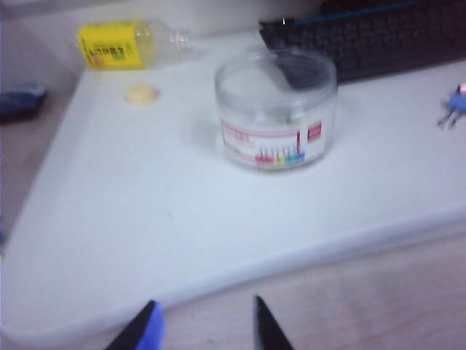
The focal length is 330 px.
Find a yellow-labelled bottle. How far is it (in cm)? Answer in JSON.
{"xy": [124, 44], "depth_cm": 44.9}
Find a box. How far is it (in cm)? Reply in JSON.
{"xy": [275, 110], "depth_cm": 23.9}
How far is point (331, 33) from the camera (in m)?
0.42
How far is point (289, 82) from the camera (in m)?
0.31
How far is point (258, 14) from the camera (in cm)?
55.5
